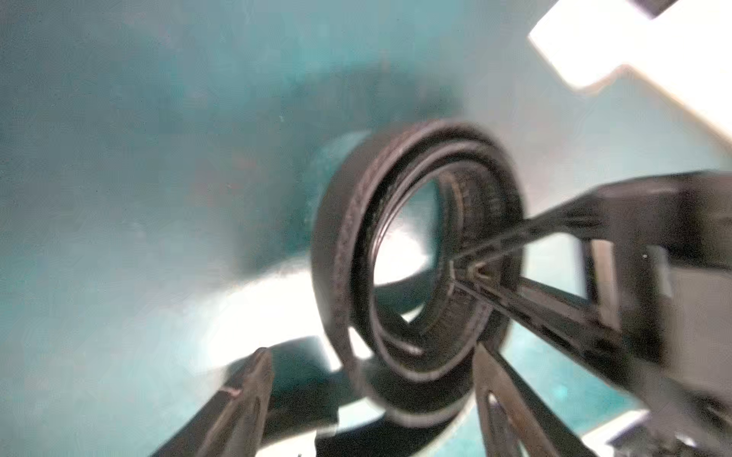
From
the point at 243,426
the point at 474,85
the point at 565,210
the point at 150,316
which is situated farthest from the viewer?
the point at 474,85

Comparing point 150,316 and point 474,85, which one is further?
point 474,85

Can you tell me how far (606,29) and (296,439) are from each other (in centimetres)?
31.4

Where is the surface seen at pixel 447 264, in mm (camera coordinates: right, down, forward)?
(53, 24, 161)

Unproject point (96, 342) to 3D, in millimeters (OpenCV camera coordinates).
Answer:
(-133, 55, 127)

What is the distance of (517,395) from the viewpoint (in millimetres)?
67

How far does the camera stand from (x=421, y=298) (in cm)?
16.6

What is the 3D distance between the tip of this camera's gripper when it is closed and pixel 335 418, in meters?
0.09

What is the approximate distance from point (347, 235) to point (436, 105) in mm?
100

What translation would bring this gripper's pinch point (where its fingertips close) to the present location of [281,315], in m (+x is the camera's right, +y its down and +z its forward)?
(-0.047, -0.001, 0.052)

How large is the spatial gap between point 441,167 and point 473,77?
0.252 ft

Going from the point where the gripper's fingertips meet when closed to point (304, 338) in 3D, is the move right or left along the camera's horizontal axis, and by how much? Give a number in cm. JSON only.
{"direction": "left", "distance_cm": 3.5}

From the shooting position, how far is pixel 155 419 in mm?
138

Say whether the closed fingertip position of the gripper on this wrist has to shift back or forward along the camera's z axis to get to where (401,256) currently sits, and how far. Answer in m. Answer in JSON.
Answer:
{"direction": "forward", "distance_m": 0.064}

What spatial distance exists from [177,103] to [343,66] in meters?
0.08

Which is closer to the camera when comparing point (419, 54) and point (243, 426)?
point (243, 426)

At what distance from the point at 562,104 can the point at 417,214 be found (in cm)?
12.3

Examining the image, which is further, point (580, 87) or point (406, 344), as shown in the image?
point (580, 87)

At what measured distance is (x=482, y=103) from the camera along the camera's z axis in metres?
0.16

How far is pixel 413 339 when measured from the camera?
0.15 meters

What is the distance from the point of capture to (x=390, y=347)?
0.429 feet

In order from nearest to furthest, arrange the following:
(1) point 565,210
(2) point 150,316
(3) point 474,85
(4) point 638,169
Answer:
1. (1) point 565,210
2. (2) point 150,316
3. (3) point 474,85
4. (4) point 638,169

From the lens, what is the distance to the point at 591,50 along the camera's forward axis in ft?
0.56

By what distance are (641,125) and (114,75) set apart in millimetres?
327

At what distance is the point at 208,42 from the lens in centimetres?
12.1

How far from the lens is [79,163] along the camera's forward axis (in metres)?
0.12

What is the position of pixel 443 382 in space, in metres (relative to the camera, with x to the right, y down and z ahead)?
(0.044, 0.082, 0.140)
